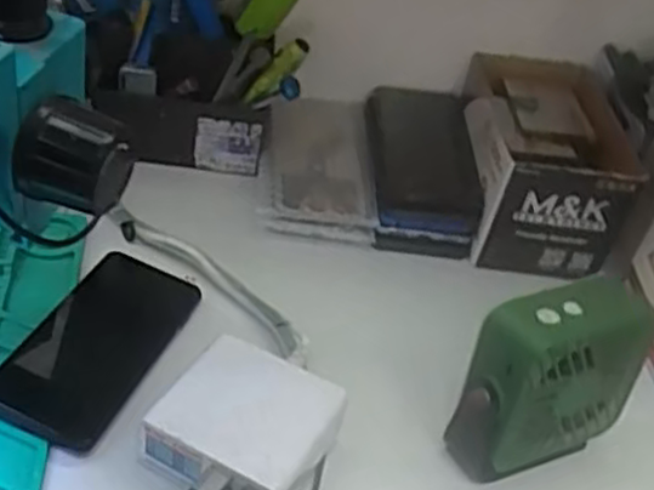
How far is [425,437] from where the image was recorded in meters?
0.522

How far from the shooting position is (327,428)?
1.542 ft

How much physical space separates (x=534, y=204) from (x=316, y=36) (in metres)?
0.222

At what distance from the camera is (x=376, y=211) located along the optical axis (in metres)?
0.650

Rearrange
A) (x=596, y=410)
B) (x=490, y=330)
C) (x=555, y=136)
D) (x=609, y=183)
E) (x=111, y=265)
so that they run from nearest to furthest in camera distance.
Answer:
(x=490, y=330) → (x=596, y=410) → (x=111, y=265) → (x=609, y=183) → (x=555, y=136)

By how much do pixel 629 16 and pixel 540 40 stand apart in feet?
0.226

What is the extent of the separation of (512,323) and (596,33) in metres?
0.388

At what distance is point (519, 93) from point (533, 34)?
0.173ft

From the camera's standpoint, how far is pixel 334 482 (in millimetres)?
487

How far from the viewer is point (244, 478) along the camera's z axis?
0.429 m

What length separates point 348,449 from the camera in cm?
50.5

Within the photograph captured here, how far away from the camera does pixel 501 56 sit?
0.767 metres

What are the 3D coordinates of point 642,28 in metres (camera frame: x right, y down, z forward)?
(0.257, -0.178, 0.759)

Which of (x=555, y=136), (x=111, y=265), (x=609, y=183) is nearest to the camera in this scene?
(x=111, y=265)

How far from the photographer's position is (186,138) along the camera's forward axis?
0.676m

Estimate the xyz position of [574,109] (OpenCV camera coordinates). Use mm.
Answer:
(199, -109, 738)

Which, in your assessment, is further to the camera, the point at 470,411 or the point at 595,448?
the point at 595,448

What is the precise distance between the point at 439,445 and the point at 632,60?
0.420m

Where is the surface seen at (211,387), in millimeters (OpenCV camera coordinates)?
(-63, 78, 461)

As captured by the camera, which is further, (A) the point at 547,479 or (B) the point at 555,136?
(B) the point at 555,136

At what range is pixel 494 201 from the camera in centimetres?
63.8

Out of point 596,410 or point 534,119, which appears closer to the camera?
point 596,410

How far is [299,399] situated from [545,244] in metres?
0.273
